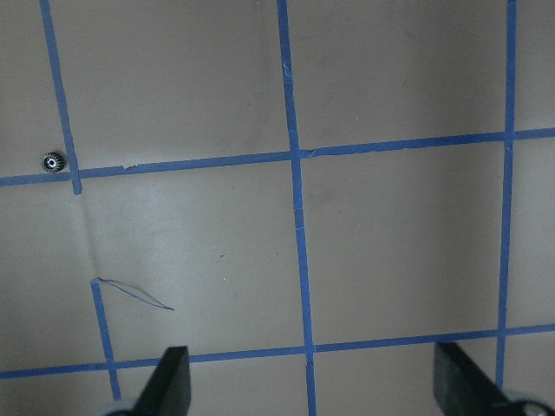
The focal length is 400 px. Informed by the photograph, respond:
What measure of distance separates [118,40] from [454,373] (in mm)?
434

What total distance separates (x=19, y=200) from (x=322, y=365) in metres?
0.408

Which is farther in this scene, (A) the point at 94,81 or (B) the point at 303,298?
(B) the point at 303,298

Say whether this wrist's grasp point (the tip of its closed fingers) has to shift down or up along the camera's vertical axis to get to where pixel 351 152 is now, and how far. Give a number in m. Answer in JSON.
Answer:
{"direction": "up", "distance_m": 0.119}

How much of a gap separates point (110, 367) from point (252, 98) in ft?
1.223

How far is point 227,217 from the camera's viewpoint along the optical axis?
0.464 meters

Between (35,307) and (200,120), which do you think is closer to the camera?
(200,120)

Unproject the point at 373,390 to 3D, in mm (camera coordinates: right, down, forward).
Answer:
(120, 233, 515)

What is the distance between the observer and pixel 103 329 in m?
0.491

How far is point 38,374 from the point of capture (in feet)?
1.652

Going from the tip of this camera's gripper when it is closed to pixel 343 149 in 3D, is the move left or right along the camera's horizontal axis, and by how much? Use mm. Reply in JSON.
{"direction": "right", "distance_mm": 60}

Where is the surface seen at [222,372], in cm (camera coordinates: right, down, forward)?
(-7.1, 20.6, 50.7)

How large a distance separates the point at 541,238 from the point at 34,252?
1.956 feet

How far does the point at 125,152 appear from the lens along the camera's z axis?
0.447 metres

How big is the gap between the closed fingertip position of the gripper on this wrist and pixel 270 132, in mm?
318

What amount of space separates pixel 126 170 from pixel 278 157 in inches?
6.73

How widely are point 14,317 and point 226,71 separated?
389 millimetres

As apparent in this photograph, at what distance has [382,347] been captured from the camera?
50.2 centimetres

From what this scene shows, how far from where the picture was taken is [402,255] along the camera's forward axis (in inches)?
18.78

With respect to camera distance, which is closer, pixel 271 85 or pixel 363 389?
pixel 271 85

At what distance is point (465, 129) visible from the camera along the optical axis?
44.7 cm

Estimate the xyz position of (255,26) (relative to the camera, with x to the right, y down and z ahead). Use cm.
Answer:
(-2.5, -19.0, 42.1)

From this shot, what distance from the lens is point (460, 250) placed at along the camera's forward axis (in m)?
0.477

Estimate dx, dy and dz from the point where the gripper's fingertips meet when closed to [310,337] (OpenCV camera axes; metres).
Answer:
(0.026, 0.102, 0.338)

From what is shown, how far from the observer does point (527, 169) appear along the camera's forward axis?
18.00 inches
